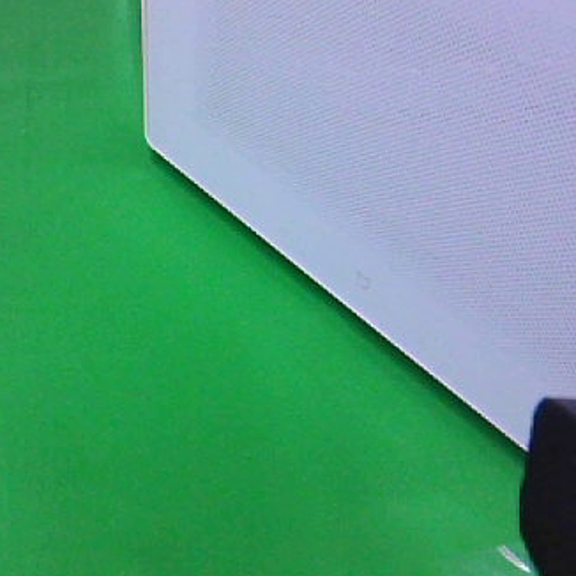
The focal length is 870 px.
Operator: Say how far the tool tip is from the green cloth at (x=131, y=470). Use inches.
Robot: Measured from the fingertips, the green cloth at (x=131, y=470) is 12.0 inches away.
